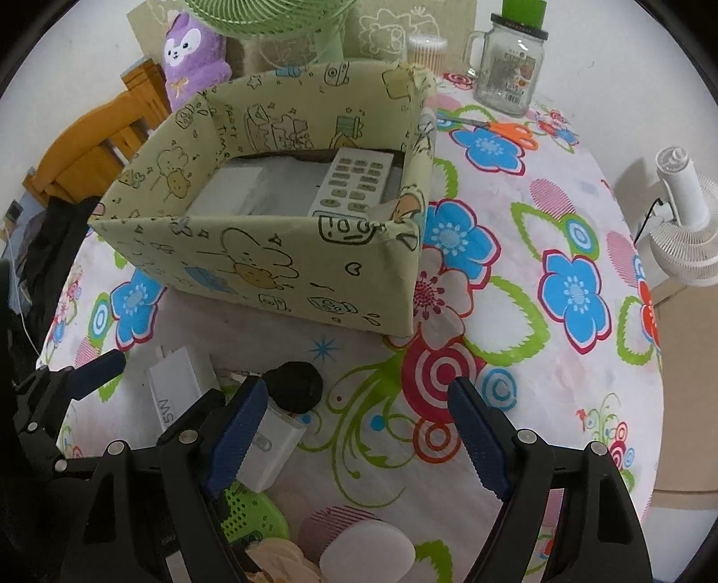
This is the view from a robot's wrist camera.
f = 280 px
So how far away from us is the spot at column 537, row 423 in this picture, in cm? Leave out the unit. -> 13.6
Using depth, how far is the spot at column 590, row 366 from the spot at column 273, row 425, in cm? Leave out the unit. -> 21.3
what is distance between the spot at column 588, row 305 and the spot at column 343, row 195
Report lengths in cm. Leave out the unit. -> 20.3
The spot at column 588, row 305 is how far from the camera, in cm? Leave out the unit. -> 15.9
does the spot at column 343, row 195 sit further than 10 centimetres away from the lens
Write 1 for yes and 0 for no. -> 1
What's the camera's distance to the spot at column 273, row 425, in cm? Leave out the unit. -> 12.9
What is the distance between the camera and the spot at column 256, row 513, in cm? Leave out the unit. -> 12.2
